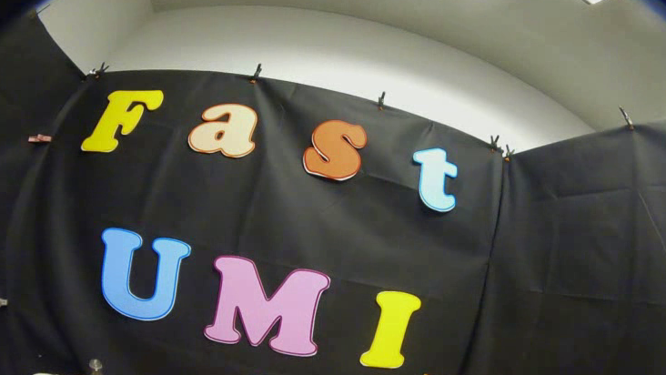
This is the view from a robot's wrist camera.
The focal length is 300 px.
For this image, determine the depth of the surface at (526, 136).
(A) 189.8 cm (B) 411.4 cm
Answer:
(A)
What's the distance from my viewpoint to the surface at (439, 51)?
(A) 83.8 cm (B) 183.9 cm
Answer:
(B)
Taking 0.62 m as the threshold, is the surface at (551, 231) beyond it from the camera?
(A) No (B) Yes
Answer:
(B)
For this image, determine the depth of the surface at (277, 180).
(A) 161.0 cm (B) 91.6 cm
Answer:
(B)
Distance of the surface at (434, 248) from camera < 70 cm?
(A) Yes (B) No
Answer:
(B)
